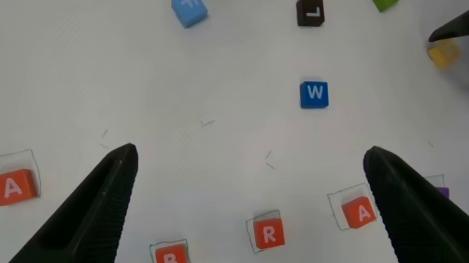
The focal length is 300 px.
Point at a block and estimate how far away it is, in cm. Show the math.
Pixel: (13, 185)
Edge pixels: (10, 173), (18, 201)
Size in pixels = √((18 − 10)² + (201 − 173)²) = 29 px
Real size ≈ 2.9 cm
Depth = focal length × real size / size in pixels = 300 × 2.9 / 29 = 30.0 cm
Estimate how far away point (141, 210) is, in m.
0.322
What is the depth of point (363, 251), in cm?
37.0
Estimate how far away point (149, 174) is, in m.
0.326
